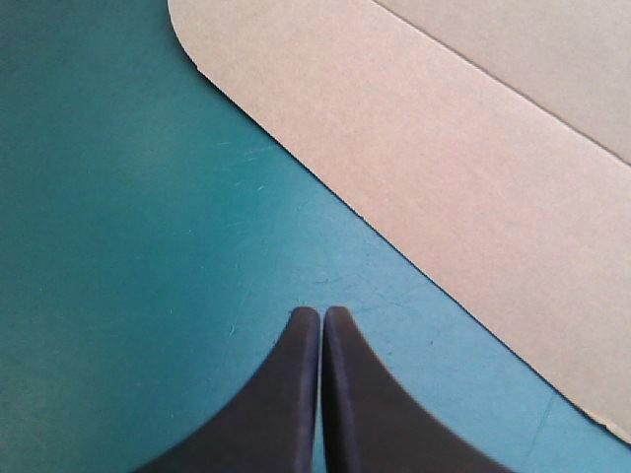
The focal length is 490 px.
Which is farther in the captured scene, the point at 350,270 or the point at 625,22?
the point at 625,22

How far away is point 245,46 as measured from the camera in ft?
1.013

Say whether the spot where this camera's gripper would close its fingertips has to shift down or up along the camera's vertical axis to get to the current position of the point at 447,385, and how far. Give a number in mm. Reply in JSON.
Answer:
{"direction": "down", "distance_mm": 42}

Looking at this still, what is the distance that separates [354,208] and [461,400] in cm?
10.3

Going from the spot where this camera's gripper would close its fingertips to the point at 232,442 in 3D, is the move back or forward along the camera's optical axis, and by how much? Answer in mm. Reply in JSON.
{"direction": "back", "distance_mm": 57}

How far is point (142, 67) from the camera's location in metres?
0.308

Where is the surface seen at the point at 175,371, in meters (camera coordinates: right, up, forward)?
(-0.063, -0.072, 0.222)

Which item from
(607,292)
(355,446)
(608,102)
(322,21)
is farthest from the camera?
(322,21)

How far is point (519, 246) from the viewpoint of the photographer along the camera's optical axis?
0.238m

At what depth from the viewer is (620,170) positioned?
25.4cm

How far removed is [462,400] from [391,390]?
145 millimetres

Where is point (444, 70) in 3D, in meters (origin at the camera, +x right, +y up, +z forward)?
(0.077, 0.085, 0.292)

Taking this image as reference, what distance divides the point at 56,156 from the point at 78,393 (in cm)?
13.5

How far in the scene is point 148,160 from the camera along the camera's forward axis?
27.6cm

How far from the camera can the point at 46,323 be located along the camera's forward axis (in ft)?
0.776

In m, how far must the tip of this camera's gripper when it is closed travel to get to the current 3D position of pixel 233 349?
0.114

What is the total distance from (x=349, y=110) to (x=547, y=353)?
6.34 inches

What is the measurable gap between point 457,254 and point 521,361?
5.4cm

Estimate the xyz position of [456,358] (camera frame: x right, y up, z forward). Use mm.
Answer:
(63, -64, 217)

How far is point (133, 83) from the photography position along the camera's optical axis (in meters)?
0.302

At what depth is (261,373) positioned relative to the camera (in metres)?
0.087

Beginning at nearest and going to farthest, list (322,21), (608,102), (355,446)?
(355,446) → (608,102) → (322,21)

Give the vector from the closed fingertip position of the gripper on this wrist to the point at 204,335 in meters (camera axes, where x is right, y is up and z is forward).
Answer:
(-0.053, -0.025, 0.107)

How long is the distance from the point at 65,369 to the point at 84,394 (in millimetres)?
16

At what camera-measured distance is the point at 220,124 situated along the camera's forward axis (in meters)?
0.283

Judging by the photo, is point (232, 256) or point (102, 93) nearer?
point (232, 256)

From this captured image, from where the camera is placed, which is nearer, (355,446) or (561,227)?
(355,446)
